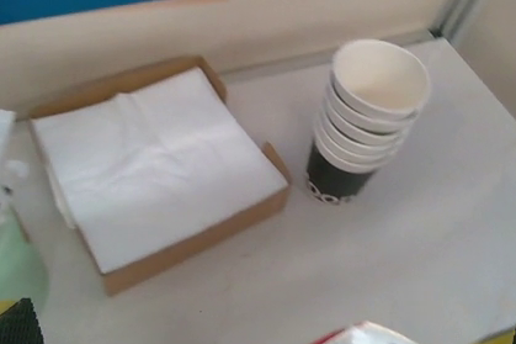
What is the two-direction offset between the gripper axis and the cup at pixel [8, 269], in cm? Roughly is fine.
left: 19 centimeters, down: 17 centimeters

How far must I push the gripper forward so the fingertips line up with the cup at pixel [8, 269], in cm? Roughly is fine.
roughly 21 centimeters

